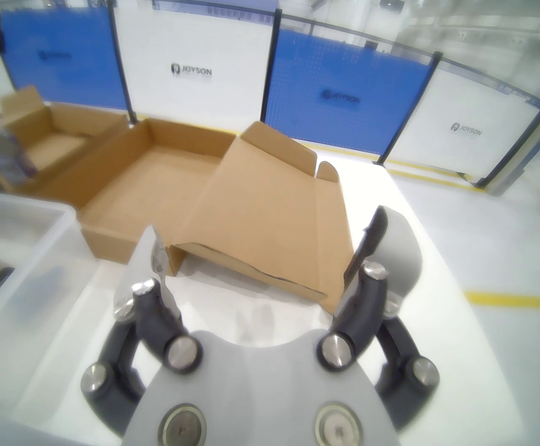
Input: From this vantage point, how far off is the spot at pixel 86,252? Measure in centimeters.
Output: 24.3cm
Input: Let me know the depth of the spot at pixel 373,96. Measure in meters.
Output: 2.060m
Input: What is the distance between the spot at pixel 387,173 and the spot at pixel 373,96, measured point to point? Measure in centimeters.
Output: 200.0cm
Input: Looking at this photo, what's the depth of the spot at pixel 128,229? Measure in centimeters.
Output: 31.6cm
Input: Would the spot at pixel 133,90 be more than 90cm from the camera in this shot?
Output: Yes
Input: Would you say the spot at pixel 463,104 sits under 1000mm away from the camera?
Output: No
